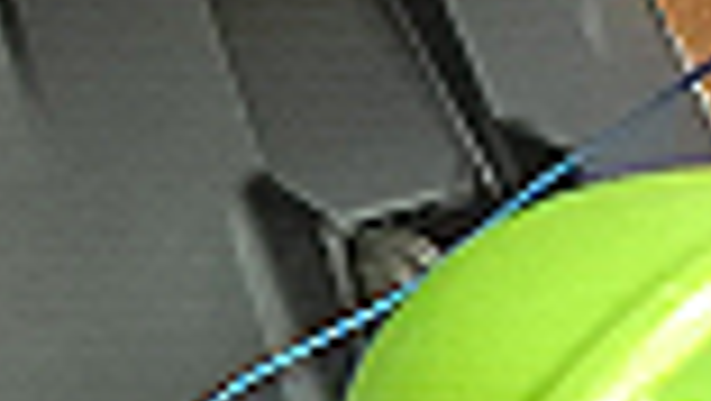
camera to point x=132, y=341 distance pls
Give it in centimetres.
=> Looks like 42.9 centimetres.
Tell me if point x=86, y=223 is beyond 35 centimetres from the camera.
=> yep
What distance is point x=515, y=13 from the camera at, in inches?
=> About 26.1 inches.
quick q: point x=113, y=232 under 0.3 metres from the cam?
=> nope
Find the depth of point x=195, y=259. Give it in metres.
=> Its depth is about 0.459 metres.
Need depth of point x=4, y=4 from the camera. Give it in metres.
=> Roughly 0.450 metres.
